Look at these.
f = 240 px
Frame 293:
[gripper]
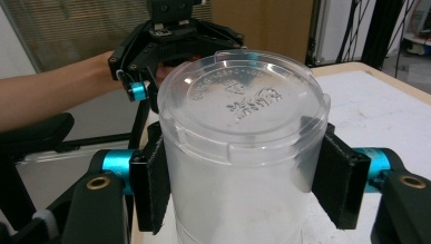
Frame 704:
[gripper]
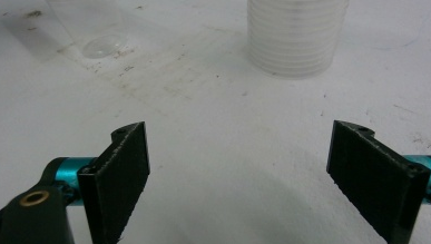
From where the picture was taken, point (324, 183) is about 12.5 cm away.
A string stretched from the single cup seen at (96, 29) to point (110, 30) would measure 1.3 cm.
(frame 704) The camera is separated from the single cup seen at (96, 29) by 21.7 cm.
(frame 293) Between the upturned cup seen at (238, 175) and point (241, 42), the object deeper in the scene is point (241, 42).
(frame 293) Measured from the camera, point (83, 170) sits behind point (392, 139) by 83.9 cm.
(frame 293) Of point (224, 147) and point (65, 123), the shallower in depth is point (224, 147).
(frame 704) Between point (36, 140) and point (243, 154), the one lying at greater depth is point (36, 140).
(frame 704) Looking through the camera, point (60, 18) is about 20.8 cm away.
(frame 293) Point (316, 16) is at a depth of 191.1 cm.
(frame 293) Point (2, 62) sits 204.0 cm from the camera.
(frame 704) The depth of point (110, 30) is 22.7 cm.
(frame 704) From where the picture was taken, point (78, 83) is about 20.6 cm away.
